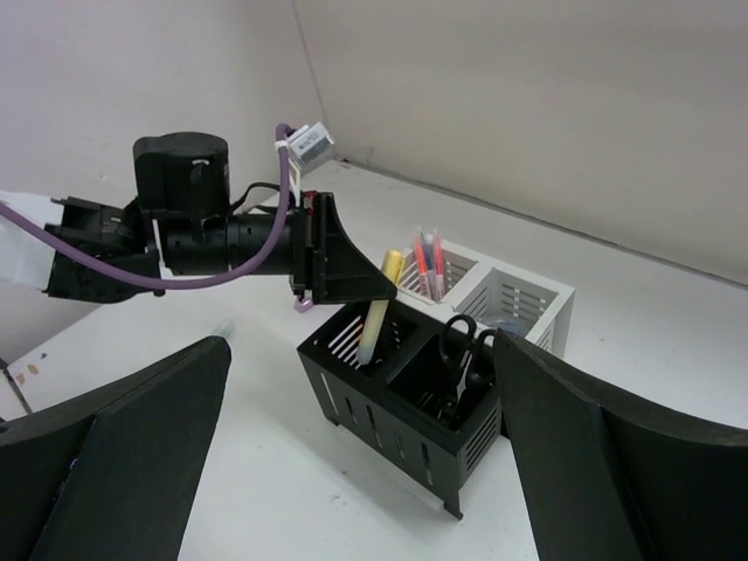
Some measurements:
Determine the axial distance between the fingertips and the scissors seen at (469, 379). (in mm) The forward distance from the fingertips along the approach axis to the scissors seen at (469, 379) is 115 millimeters.
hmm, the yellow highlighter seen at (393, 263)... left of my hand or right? To bring the tool in line with the yellow highlighter seen at (393, 263), nudge it right.
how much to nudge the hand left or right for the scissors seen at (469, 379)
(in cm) Laterally, the scissors seen at (469, 379) lies away from the gripper tips by 9 centimeters to the right.
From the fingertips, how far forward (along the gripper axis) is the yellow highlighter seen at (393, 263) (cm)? Depth-wise, along the approach, the yellow highlighter seen at (393, 263) lies in front of the fingers by 22 centimeters.
